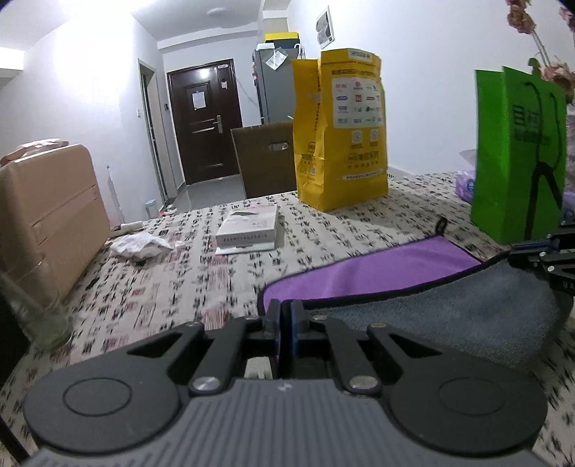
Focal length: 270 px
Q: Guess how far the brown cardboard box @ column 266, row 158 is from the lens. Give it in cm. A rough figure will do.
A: About 117 centimeters from the camera.
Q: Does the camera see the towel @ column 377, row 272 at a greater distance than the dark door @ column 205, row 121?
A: No.
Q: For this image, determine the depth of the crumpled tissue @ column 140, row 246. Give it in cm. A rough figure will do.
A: It's roughly 42 centimeters from the lens.
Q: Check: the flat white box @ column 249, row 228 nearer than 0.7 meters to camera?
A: Yes.
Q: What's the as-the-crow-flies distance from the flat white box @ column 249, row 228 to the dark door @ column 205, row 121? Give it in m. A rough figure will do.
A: They're about 4.48 meters apart.
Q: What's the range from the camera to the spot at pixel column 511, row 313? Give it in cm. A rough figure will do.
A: Estimated at 18 centimeters.
